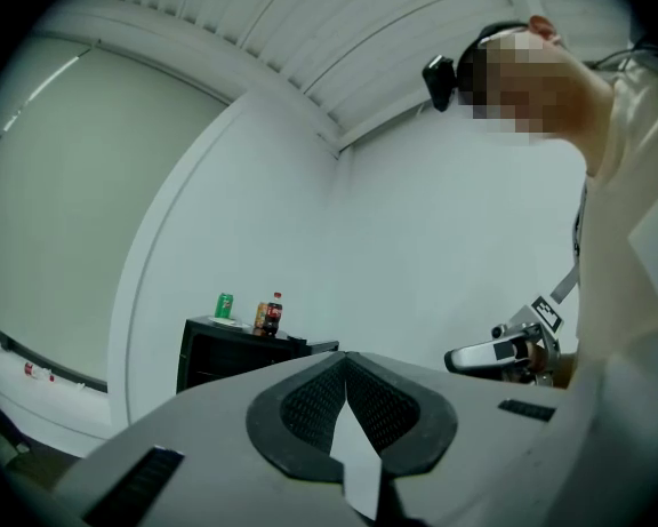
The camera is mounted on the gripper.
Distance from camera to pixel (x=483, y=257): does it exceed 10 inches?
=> Yep
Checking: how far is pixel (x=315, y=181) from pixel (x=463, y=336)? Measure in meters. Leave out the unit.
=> 1.419
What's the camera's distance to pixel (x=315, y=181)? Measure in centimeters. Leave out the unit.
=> 135.8
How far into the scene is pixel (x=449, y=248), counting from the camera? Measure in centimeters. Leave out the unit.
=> 66.7
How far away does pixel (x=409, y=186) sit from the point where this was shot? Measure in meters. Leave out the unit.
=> 0.939
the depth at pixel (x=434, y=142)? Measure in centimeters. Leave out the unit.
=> 92.0
